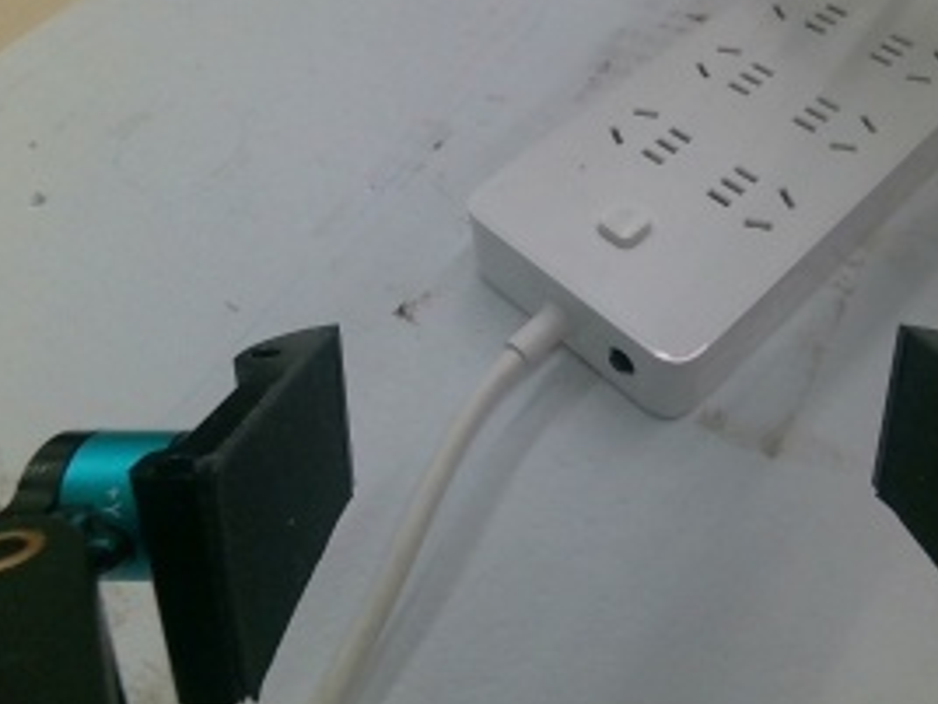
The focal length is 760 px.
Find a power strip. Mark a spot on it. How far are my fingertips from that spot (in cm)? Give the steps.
Where the fingertips would meet: at (611, 414), depth ≈ 11.4 cm
Power strip: at (687, 208), depth ≈ 22.0 cm
Forward = object depth - fingertip depth = 22.0 - 11.4 = 10.6 cm
Right of the fingertips ≈ 3.1 cm
Down from the fingertips ≈ -5.3 cm
Total distance = √(forward² + right² + down²) = √(10.6² + 3.1² + (-5.3)²) = 12.2 cm
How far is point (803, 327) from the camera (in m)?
0.231
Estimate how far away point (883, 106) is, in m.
0.238
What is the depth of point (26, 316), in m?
0.252
